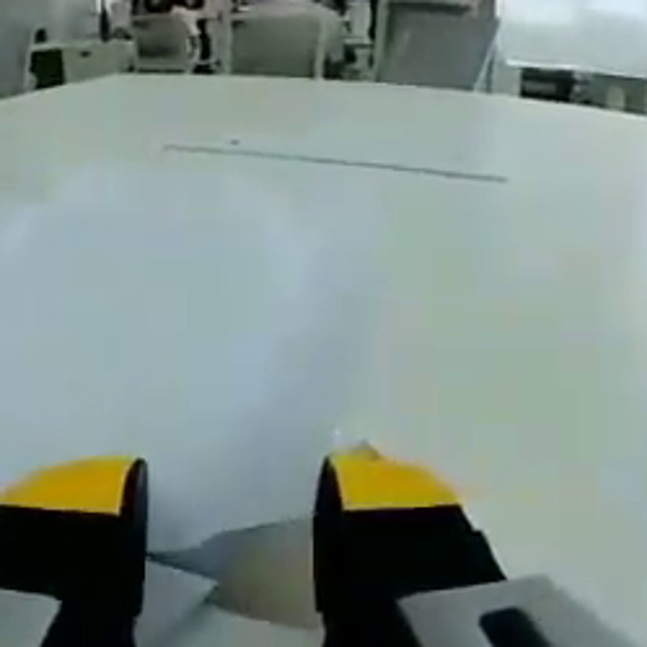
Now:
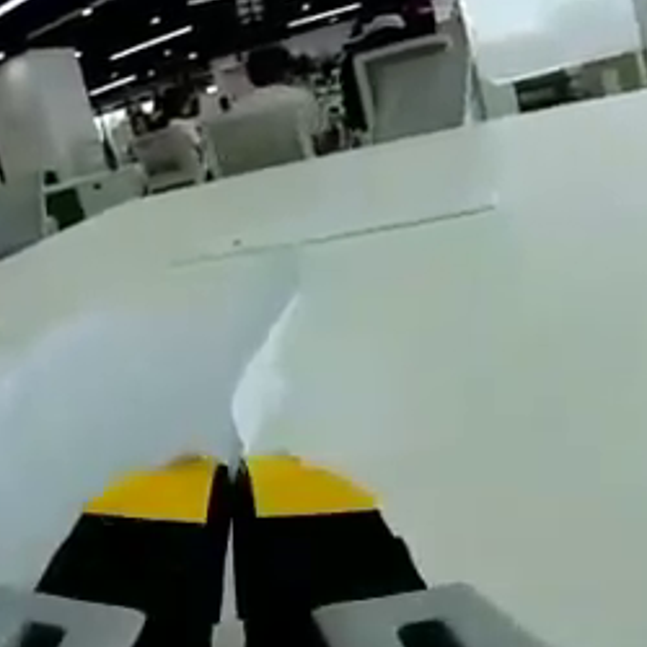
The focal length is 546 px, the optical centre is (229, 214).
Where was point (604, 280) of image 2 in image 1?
[603, 287]
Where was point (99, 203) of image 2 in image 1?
[84, 70]
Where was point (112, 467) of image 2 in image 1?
[81, 351]
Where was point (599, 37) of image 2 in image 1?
[619, 54]
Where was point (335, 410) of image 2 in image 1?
[329, 341]
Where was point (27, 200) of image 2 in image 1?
[12, 53]
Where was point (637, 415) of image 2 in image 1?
[627, 429]
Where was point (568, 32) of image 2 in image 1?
[591, 39]
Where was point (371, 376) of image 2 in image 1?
[368, 315]
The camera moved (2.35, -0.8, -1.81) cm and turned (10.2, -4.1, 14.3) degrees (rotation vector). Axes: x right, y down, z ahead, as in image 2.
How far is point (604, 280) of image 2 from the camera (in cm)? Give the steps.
In image 1: (603, 287)
Lens distortion: too large to triangulate
Depth ≈ 21.9 cm
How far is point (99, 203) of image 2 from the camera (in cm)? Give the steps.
In image 1: (84, 70)
Lens distortion: too large to triangulate
Depth ≈ 377.6 cm
